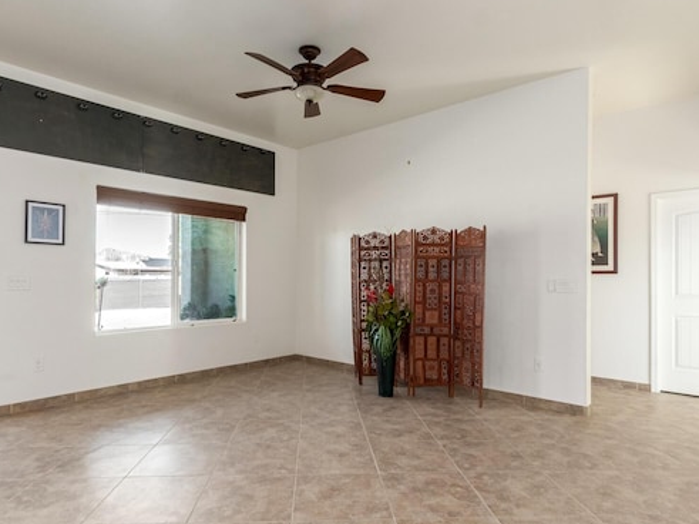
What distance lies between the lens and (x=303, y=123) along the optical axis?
523 centimetres

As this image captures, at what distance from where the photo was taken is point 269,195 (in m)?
5.99

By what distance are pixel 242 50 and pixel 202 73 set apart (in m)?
0.61

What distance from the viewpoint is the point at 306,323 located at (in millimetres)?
6153

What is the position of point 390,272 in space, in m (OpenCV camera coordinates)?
(0.46, 0.13, 4.86)

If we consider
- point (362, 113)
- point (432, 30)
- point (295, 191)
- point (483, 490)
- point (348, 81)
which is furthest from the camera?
point (295, 191)

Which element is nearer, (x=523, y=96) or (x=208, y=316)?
(x=523, y=96)

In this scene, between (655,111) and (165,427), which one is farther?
(655,111)

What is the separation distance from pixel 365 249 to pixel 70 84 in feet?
11.4

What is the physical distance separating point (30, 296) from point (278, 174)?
3455 millimetres

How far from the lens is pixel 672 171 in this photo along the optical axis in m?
4.73

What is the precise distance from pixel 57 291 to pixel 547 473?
14.4 feet

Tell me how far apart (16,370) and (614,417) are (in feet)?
17.7

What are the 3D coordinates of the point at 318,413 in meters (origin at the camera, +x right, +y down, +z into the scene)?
(-0.30, 1.40, 3.84)

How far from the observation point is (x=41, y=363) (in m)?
3.78

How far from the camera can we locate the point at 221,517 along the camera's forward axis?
2.15 metres

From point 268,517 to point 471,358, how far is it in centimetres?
268

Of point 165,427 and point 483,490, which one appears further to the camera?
point 165,427

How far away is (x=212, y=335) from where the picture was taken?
206 inches

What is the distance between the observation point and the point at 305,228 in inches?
246

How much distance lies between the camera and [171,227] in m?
4.97

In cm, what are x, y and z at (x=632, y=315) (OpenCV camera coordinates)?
(319, 61, 491)

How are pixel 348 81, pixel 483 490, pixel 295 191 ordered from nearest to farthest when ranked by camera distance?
pixel 483 490
pixel 348 81
pixel 295 191
